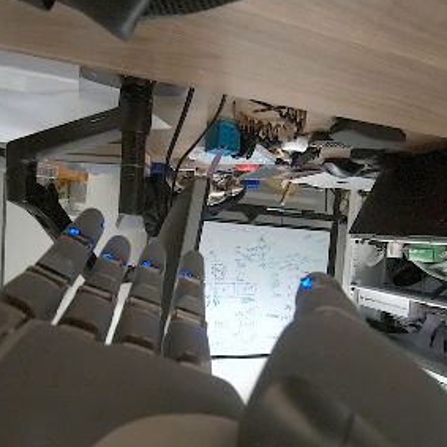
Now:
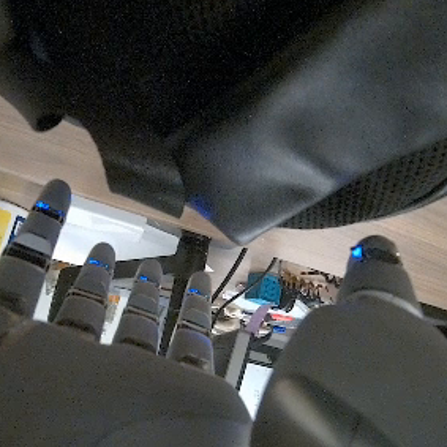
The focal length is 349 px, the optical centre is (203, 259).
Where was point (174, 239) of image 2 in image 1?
[115, 91]
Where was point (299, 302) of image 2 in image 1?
[259, 147]
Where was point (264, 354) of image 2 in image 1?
[240, 212]
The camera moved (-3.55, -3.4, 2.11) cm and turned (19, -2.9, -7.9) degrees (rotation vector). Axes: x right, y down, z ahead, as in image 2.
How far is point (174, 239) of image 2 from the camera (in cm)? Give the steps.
Match in image 1: (115, 91)
Lens distortion: small, but non-square pixels can throw off triangulation
Estimated depth: about 53.9 cm
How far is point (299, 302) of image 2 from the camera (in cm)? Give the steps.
Match in image 1: (259, 147)
Lens distortion: small, but non-square pixels can throw off triangulation
Estimated depth: about 79.3 cm
